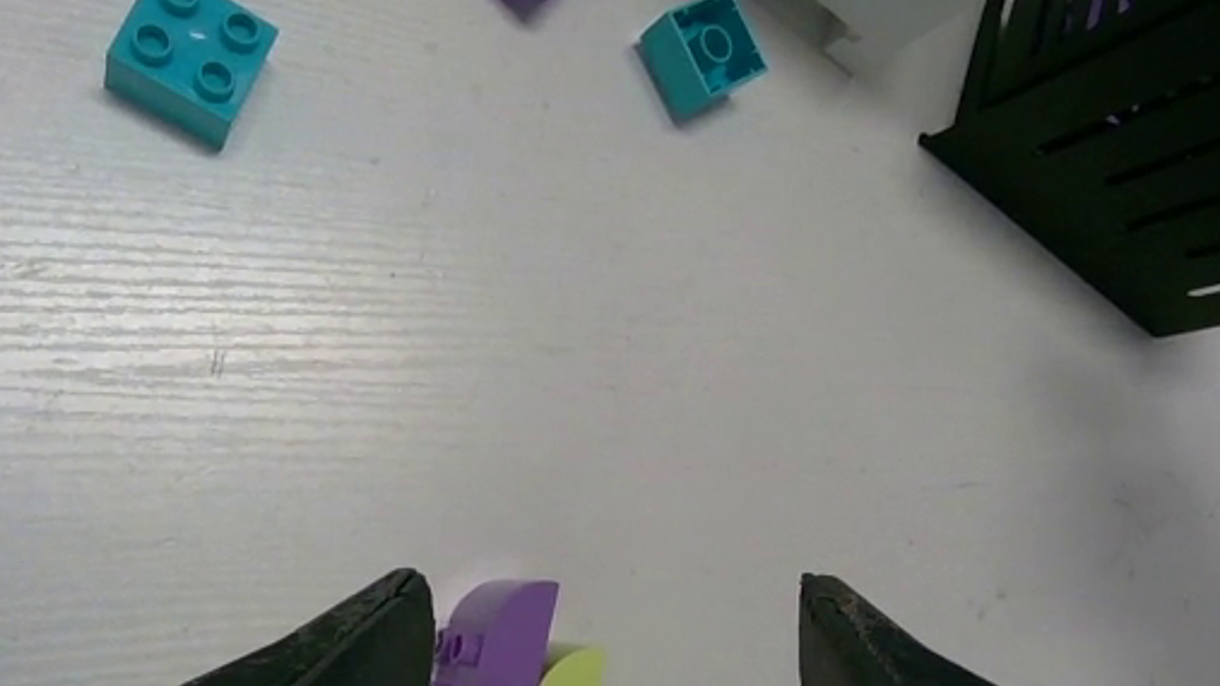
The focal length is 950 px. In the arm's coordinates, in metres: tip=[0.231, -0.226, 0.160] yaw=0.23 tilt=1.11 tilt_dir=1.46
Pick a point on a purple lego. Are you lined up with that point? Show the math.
Purple lego: at (489, 658)
Going straight down, the gripper lands at: (343, 598)
Gap right in the image ~ 0.032 m
Gap up in the image ~ -0.017 m
Image right, in the arm's axes = (cos(yaw), sin(yaw)) = (cos(0.23), sin(0.23)) = (0.974, 0.228)
Image up, in the arm's axes = (-sin(yaw), cos(yaw)) = (-0.228, 0.974)
Move = gap right * image right + gap up * image up = 0.032 * (0.974, 0.228) + (-0.017) * (-0.228, 0.974) = (0.035, -0.009) m
Target = tip + move = (0.231, -0.226) + (0.035, -0.009) = (0.266, -0.235) m
Length of the move = sqrt(0.035**2 + (-0.009)**2) = 0.036 m
Lined up (within 0.02 m)? 0.036 >= 0.02, so no
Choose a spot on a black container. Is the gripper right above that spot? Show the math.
Black container: at (1197, 107)
Going straight down, the gripper lands at: (343, 598)
Gap right in the image ~ 0.270 m
Gap up in the image ~ 0.180 m
Image right, in the arm's axes = (cos(yaw), sin(yaw)) = (cos(0.23), sin(0.23)) = (0.974, 0.228)
Image up, in the arm's axes = (-sin(yaw), cos(yaw)) = (-0.228, 0.974)
Move = gap right * image right + gap up * image up = 0.270 * (0.974, 0.228) + 0.180 * (-0.228, 0.974) = (0.222, 0.237) m
Target = tip + move = (0.231, -0.226) + (0.222, 0.237) = (0.453, 0.011) m
Length of the move = sqrt(0.222**2 + 0.237**2) = 0.325 m
Lined up (within 0.02 m)? 0.325 >= 0.02, so no
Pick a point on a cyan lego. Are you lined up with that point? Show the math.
Cyan lego: at (186, 56)
Going straight down, the gripper lands at: (343, 598)
Gap right in the image ~ -0.053 m
Gap up in the image ~ 0.138 m
Image right, in the arm's axes = (cos(yaw), sin(yaw)) = (cos(0.23), sin(0.23)) = (0.974, 0.228)
Image up, in the arm's axes = (-sin(yaw), cos(yaw)) = (-0.228, 0.974)
Move = gap right * image right + gap up * image up = -0.053 * (0.974, 0.228) + 0.138 * (-0.228, 0.974) = (-0.083, 0.122) m
Target = tip + move = (0.231, -0.226) + (-0.083, 0.122) = (0.148, -0.104) m
Length of the move = sqrt((-0.083)**2 + 0.122**2) = 0.148 m
Lined up (within 0.02 m)? 0.148 >= 0.02, so no
